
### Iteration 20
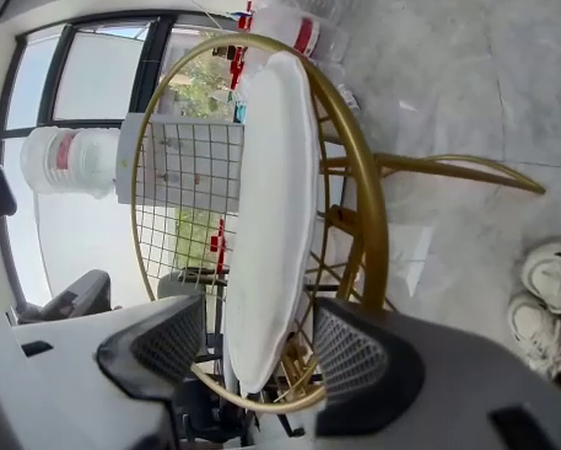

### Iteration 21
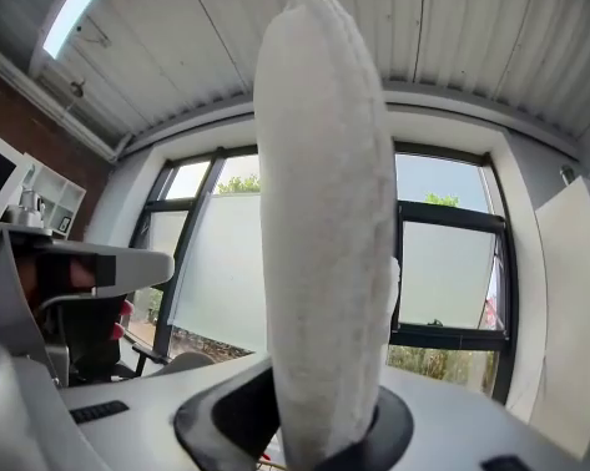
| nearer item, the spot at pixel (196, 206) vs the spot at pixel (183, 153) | The spot at pixel (196, 206). |
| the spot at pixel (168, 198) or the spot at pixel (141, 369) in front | The spot at pixel (141, 369). |
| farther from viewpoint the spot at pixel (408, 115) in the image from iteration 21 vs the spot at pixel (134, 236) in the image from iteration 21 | The spot at pixel (134, 236) in the image from iteration 21. |
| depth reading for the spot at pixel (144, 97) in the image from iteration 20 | 31.6 in. |
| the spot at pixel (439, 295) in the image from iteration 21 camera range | 38.2 in. |
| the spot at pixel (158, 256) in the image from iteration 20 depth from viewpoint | 45.8 in. |
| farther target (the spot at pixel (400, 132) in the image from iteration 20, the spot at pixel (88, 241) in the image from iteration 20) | The spot at pixel (88, 241) in the image from iteration 20. |
